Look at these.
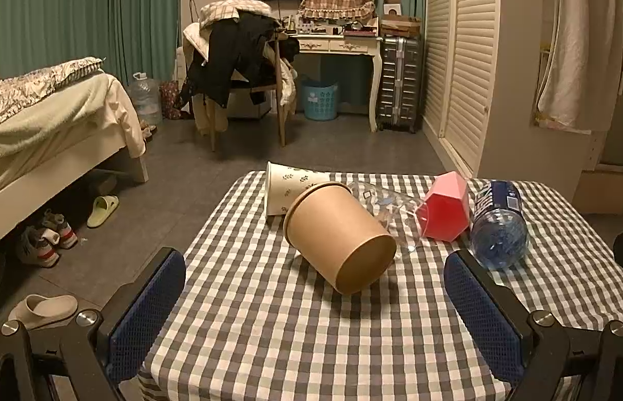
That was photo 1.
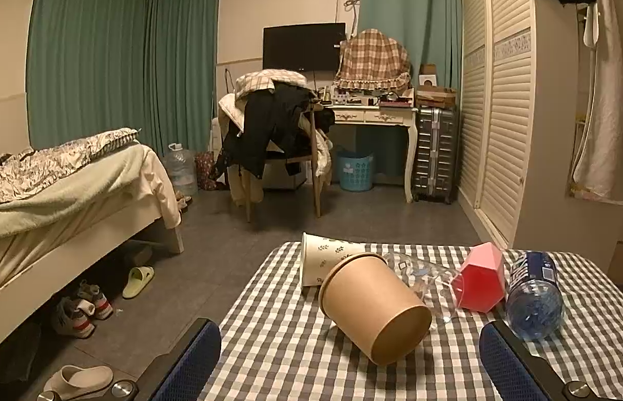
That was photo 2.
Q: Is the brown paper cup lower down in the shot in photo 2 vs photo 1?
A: yes
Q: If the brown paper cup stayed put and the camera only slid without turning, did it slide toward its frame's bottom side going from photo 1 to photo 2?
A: no
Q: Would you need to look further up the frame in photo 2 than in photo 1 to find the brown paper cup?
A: no
